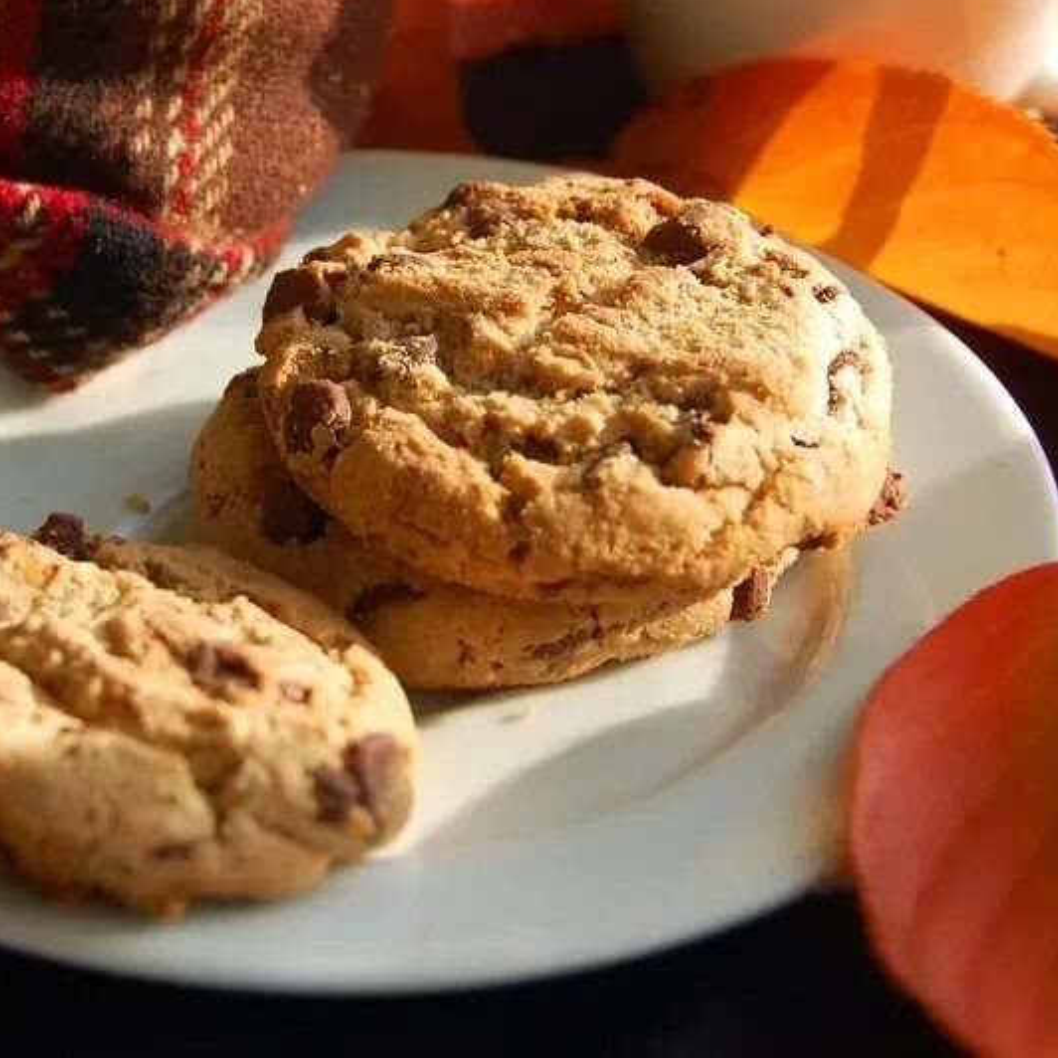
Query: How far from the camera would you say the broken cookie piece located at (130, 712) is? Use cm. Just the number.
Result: 34.1
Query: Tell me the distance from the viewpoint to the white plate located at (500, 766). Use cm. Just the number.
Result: 36.8
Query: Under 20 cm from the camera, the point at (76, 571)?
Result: No.
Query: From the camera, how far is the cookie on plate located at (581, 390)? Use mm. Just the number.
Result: 379
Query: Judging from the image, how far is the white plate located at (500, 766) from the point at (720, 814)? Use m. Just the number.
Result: 0.027
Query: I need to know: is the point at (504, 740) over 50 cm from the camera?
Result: No.
